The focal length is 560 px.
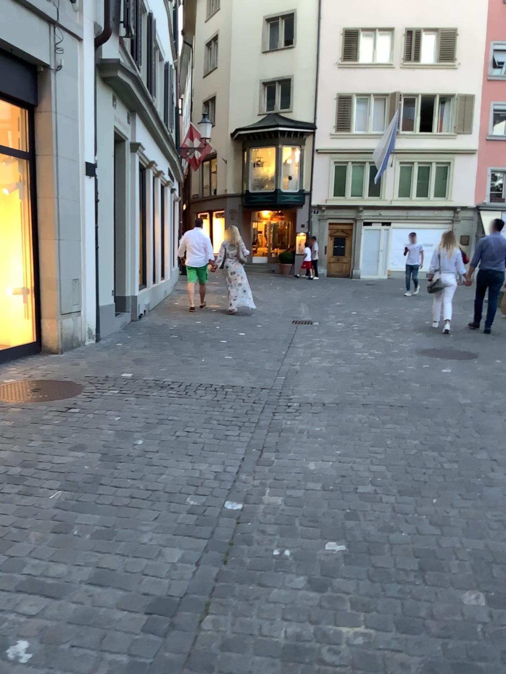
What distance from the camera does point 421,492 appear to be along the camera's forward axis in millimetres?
3018

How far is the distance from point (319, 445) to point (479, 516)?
3.99 feet

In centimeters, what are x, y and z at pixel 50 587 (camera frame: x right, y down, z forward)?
(-78, 100, 216)

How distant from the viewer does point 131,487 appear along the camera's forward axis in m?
3.04

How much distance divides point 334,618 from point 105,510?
4.22 feet

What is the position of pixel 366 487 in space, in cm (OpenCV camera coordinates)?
(64, 88, 310)

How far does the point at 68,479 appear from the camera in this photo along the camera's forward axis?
3102mm

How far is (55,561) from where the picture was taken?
2.33 m

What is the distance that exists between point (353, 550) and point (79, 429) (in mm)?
2232

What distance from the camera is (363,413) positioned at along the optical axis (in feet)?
14.5

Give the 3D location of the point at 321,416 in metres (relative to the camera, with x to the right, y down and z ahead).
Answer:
(0.54, 0.67, 4.35)

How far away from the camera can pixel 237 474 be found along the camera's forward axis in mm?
3291

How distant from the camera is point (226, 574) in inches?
90.0

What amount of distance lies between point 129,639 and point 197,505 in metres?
1.01

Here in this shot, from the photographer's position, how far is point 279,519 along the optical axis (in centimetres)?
276

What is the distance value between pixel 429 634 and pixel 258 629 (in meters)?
0.59

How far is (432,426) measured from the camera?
4117 millimetres
